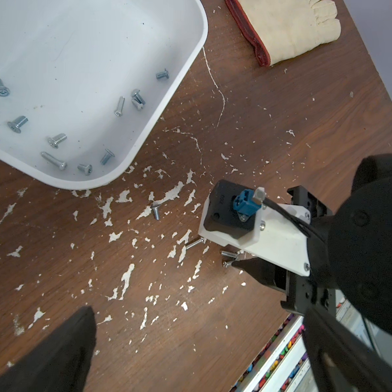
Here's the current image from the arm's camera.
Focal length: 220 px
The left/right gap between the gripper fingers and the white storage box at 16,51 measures 180 millimeters left.
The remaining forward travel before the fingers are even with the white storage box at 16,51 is 193 millimeters.
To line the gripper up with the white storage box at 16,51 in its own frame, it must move 107 millimeters up.
